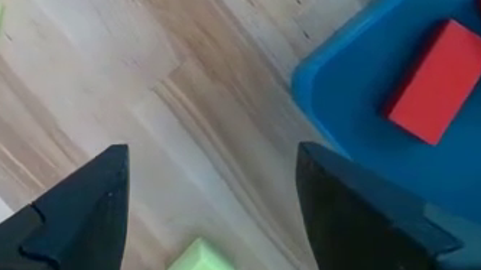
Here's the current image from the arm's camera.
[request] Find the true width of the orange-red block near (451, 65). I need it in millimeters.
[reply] 32mm, roughly.
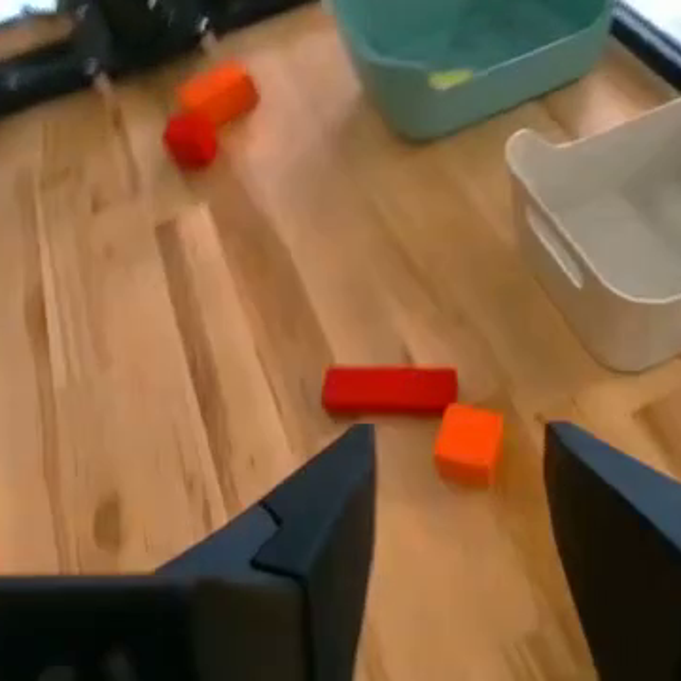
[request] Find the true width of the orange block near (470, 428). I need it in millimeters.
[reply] 31mm, roughly.
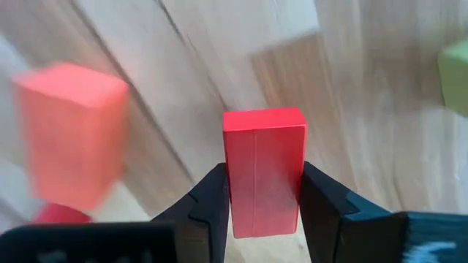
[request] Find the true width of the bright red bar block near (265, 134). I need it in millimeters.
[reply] 29mm, roughly.
